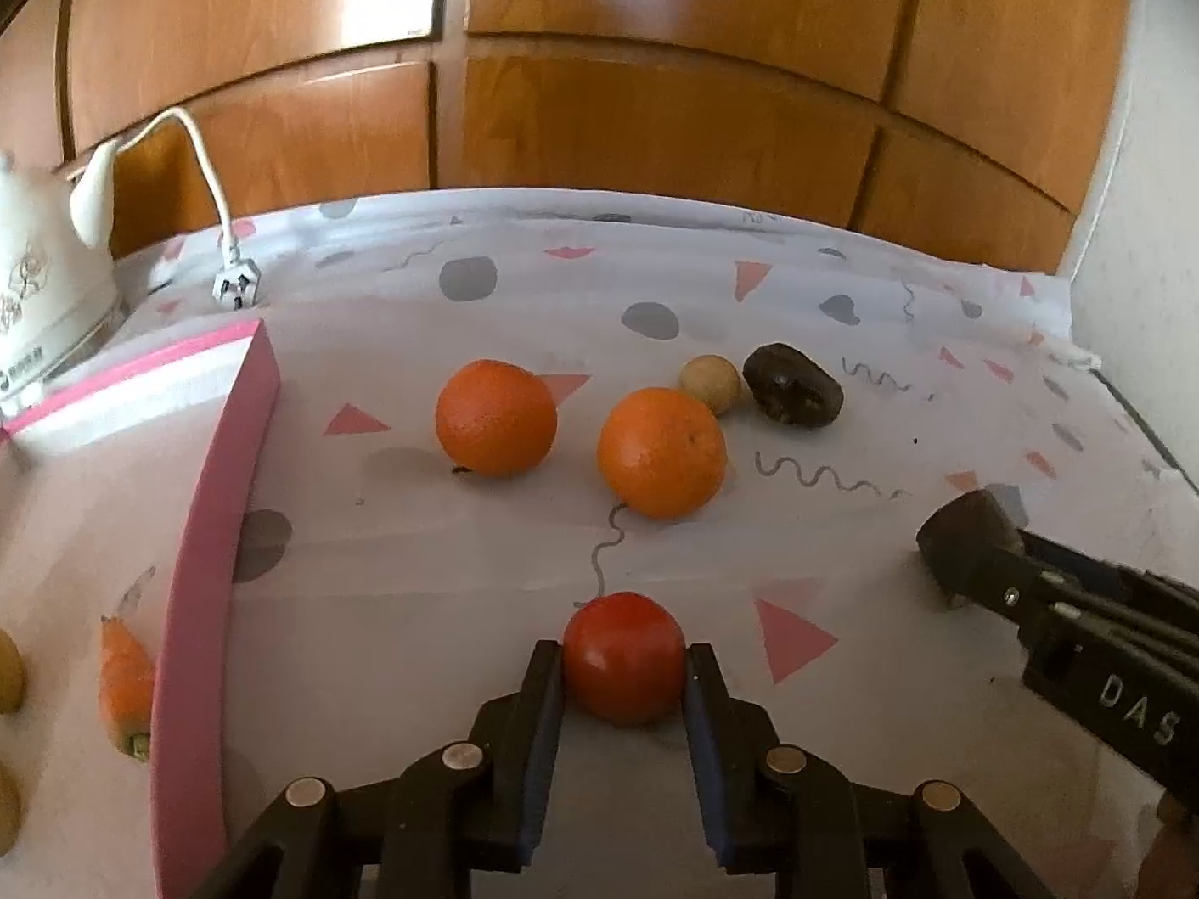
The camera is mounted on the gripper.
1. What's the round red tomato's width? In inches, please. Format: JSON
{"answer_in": 1.0}
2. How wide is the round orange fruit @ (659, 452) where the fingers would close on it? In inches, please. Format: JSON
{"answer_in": 1.6}
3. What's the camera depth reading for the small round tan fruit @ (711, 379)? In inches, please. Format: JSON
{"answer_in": 7.9}
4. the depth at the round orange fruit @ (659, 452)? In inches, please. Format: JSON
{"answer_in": 5.8}
